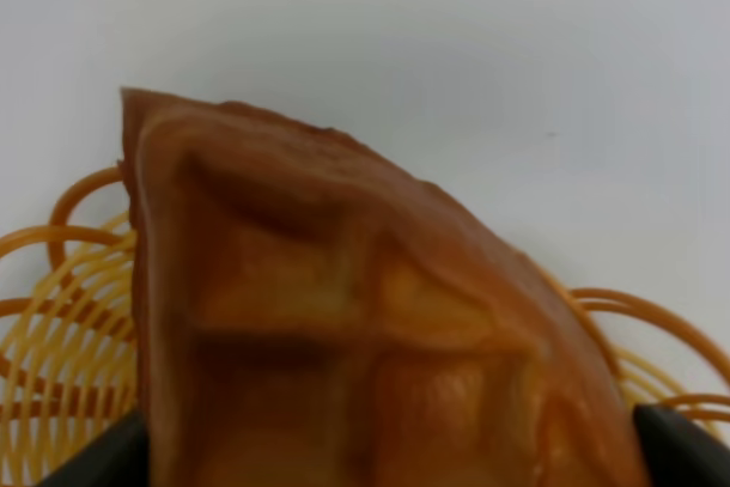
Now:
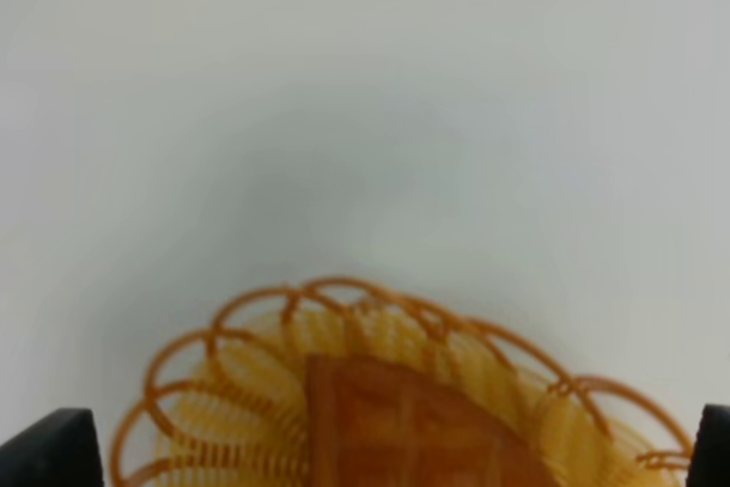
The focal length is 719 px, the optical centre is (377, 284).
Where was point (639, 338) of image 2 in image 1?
[648, 246]
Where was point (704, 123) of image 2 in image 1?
out of view
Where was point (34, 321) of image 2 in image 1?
out of view
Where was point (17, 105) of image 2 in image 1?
out of view
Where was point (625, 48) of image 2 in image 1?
out of view
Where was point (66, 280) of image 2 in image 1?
out of view
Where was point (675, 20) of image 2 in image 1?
out of view
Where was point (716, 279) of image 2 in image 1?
out of view
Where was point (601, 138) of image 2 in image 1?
out of view
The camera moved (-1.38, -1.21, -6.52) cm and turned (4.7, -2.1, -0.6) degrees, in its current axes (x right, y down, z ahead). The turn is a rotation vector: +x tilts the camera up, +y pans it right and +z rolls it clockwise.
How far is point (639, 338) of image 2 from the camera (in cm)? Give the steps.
In image 1: (648, 246)
Lens distortion: small
Corrected for the turn = (648, 246) rotated by (-4.7, 2.1, 0.6) degrees = (678, 308)
Parallax in x = 678 - 639 = 39 px
Pixels from centre = 678 - 377 = 301 px
Depth = (focal length × move right - pixels from centre × move ahead) / parallax = (719 × (-1.38) - 301 × (-6.52)) / 39 = (-992.22 - (-1962.52)) / 39 = 970.3 / 39 = 24.9 cm
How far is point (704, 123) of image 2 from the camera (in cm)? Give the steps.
In image 1: out of view, so can't triangulate
Estimated depth ≈ 26.6 cm
